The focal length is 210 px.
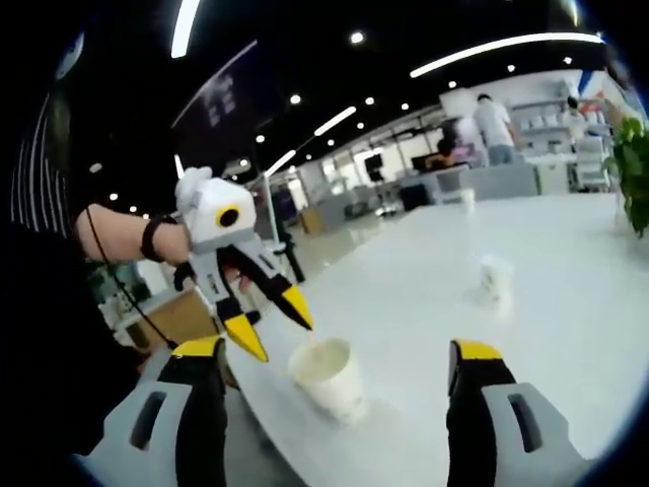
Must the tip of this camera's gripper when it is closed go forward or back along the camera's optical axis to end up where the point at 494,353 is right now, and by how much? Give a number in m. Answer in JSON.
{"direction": "back", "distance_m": 0.054}

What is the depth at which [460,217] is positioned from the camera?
2.627 ft

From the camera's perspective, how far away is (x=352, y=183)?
5314 mm

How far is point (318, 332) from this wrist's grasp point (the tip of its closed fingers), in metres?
0.338

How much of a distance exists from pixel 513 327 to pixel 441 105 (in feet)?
18.525

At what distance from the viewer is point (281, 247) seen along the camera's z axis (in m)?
0.673

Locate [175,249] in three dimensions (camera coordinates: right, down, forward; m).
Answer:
(-0.193, 0.002, 0.208)

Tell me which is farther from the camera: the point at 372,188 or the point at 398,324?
the point at 372,188

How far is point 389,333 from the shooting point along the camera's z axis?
357mm

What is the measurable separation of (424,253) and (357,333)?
0.355 metres

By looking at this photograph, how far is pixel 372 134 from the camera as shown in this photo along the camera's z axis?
16.306ft

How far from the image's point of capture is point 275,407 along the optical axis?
26.2cm

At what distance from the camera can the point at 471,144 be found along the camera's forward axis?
238.6cm

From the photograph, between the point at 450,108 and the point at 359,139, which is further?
the point at 359,139

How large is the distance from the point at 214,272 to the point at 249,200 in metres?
0.082

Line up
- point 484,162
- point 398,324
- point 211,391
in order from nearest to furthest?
point 211,391, point 398,324, point 484,162

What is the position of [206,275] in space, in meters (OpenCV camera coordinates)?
(-0.129, 0.028, 0.186)

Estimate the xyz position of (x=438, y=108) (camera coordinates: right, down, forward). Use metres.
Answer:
(2.598, -3.532, 4.171)

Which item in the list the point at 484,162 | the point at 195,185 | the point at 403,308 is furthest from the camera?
the point at 484,162

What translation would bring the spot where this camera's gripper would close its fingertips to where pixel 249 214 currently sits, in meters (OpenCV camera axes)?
(-0.102, -0.090, 0.085)

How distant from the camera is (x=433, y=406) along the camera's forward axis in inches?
7.42

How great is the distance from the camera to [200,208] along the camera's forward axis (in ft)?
0.557

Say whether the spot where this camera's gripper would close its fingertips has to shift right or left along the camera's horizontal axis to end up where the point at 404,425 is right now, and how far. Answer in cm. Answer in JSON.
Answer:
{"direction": "right", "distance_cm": 6.9}

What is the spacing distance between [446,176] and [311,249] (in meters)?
3.314

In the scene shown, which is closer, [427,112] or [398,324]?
[398,324]

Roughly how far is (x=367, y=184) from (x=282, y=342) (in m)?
5.221

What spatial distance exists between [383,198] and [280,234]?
15.531ft
